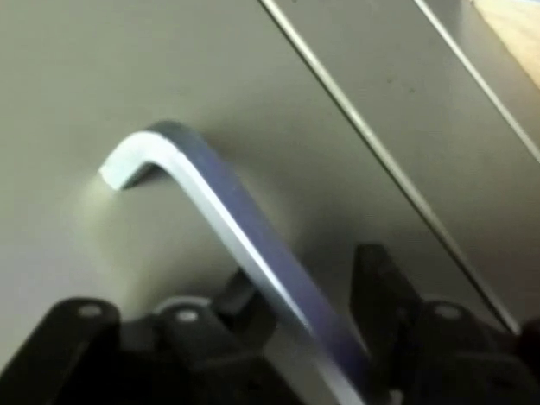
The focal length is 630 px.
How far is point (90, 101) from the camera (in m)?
0.175
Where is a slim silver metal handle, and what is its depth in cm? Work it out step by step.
Location: (169, 148)
Endpoints: (129, 135), (369, 370)
Apparent size = √((369 - 129)² + (370 - 135)²) = 336 px
Physical size ≈ 7.5 cm
Depth = focal length · physical size / apparent size = 630 · 7.5 / 336 = 14.1 cm
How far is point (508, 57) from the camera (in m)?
0.314
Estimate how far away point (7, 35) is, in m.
0.171
